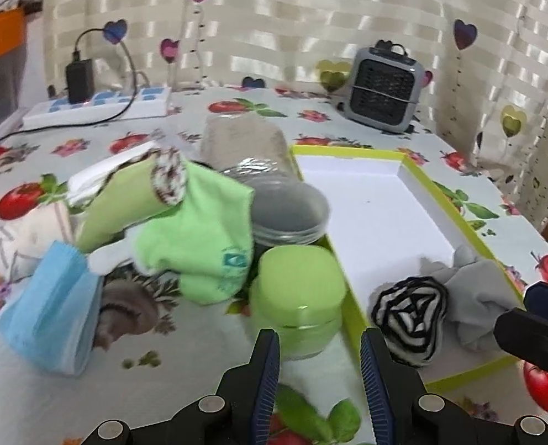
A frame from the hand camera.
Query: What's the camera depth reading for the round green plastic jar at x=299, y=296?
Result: 17.7 cm.
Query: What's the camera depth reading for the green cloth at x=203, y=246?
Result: 23.1 cm.
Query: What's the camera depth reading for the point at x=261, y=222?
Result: 22.0 cm.
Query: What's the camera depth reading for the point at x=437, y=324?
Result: 20.9 cm.
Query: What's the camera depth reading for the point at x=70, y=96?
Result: 45.4 cm.
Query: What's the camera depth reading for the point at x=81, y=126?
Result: 46.0 cm.
